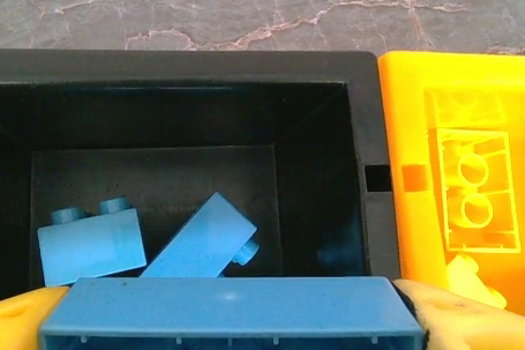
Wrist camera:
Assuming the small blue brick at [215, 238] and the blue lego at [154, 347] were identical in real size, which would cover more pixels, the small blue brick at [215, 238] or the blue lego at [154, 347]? the blue lego
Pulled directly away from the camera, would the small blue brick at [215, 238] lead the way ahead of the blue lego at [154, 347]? yes
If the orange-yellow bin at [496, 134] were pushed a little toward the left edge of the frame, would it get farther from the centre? no
